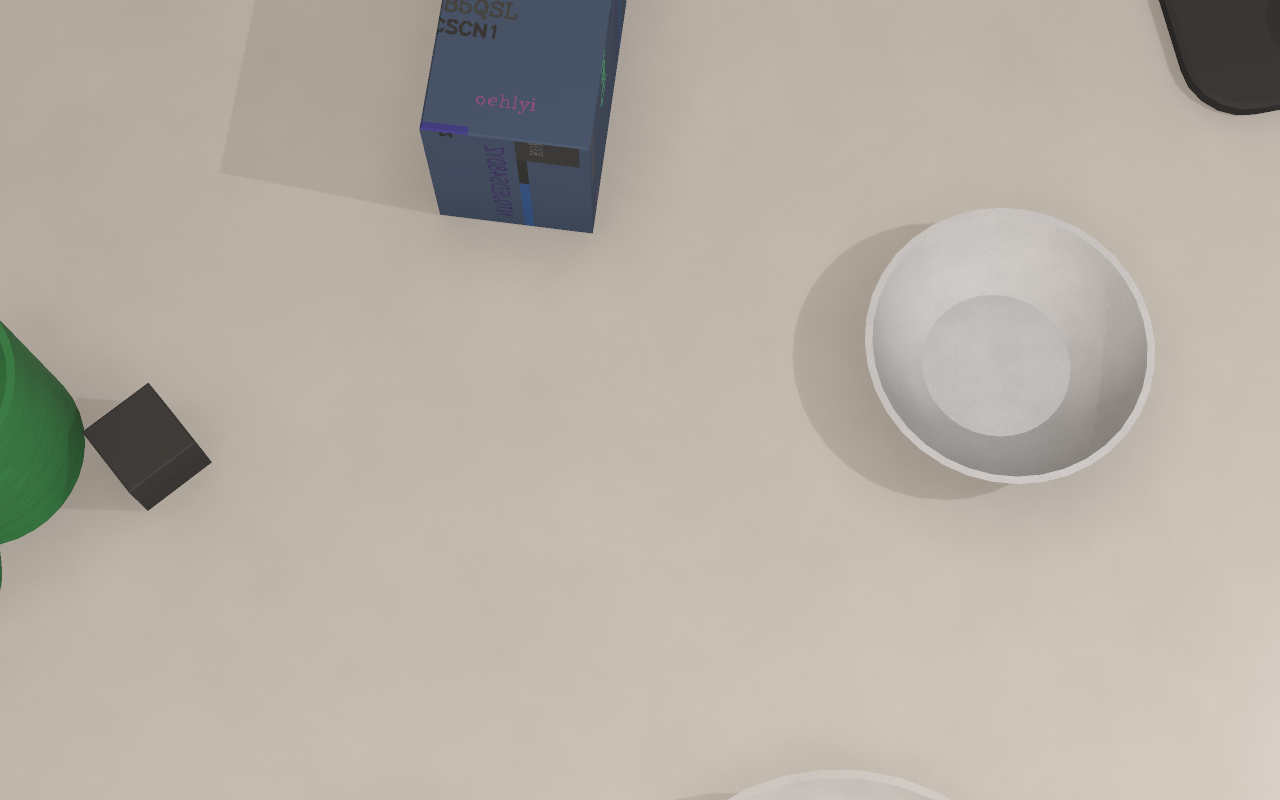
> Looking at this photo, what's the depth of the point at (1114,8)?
Depth: 83.9 centimeters.
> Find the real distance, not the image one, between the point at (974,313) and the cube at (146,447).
The distance is about 33.9 centimeters.
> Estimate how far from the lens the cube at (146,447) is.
Approximately 74.6 centimeters.
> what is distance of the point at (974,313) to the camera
The camera is 79.4 centimeters from the point at (974,313).
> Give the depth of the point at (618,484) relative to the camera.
The point at (618,484) sits about 77.6 centimeters away.
